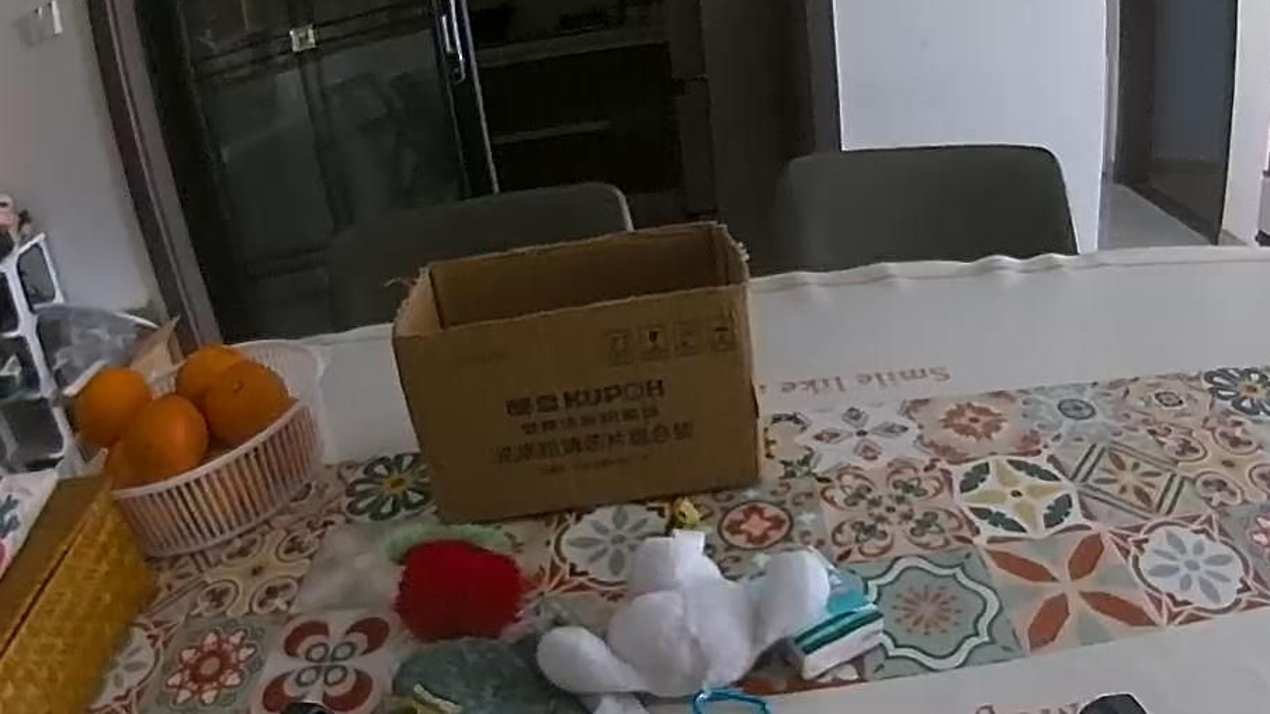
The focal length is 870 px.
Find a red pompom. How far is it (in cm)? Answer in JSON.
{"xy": [457, 589], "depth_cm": 48.1}
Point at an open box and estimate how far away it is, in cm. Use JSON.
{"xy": [583, 390], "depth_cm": 55.6}
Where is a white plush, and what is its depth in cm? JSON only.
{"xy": [682, 628], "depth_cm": 43.5}
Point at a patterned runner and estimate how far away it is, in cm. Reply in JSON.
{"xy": [1117, 502], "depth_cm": 55.8}
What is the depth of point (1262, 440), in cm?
60.0
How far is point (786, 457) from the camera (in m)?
0.646
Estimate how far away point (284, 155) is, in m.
1.715
